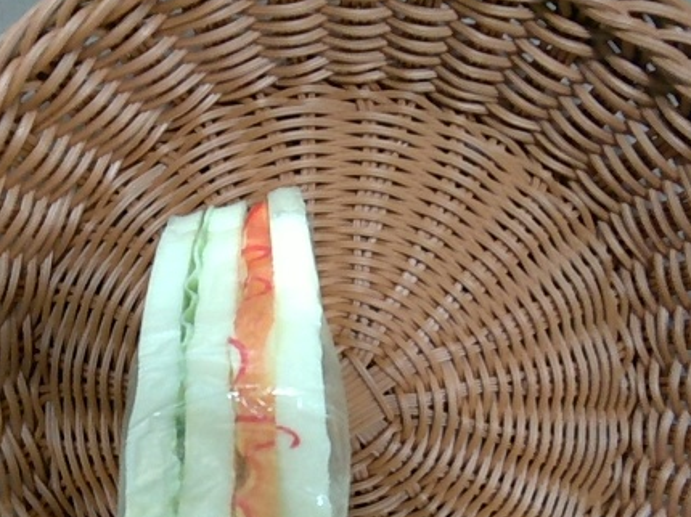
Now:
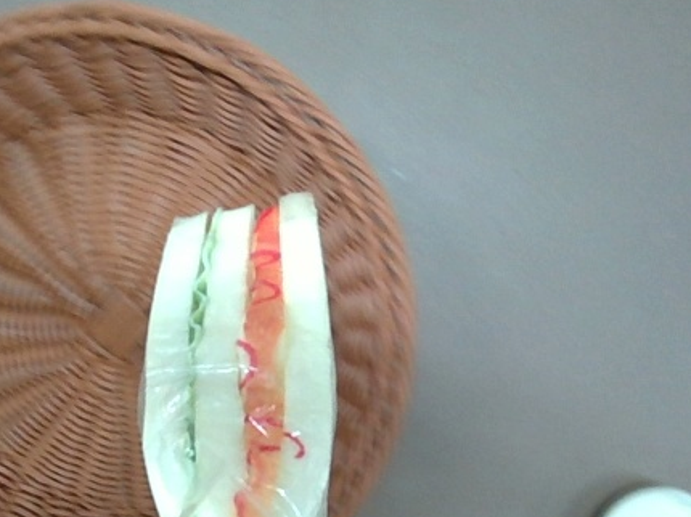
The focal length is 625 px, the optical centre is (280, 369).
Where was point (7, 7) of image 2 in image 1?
out of view
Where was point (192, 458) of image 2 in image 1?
moved
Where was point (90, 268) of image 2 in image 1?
hidden
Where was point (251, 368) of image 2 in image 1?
moved
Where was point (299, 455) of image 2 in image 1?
moved
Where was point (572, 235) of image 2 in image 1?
out of view
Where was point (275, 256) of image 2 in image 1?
moved
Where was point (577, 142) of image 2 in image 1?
out of view
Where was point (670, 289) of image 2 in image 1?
out of view
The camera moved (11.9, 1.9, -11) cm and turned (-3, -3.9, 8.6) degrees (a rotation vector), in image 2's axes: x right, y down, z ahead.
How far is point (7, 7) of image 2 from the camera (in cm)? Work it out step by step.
In image 1: out of view, so can't triangulate
Depth ~ 31.6 cm
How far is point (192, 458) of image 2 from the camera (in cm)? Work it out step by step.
In image 1: it moved, so can't triangulate
Depth ~ 15.2 cm
